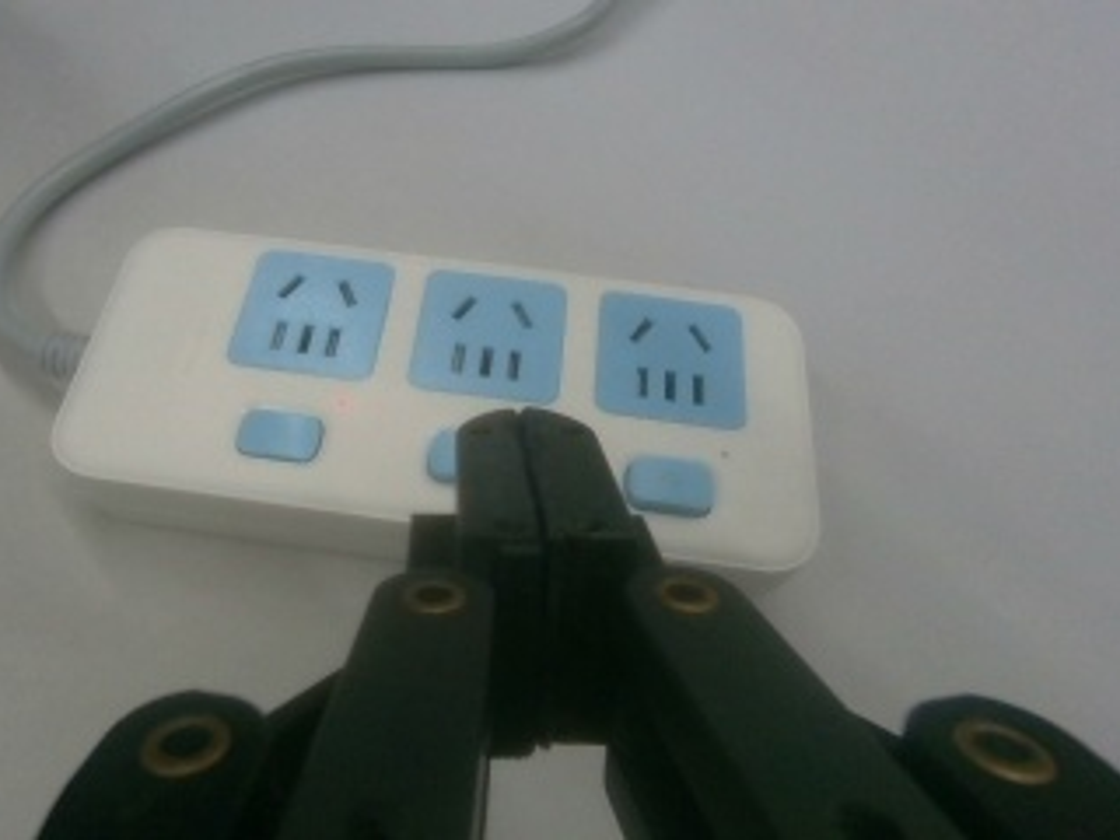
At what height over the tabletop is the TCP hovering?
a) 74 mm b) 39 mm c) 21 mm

a

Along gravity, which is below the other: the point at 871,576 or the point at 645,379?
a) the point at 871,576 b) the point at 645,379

a

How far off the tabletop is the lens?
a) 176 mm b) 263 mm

a

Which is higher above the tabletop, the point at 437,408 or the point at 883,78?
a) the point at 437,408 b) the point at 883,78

a

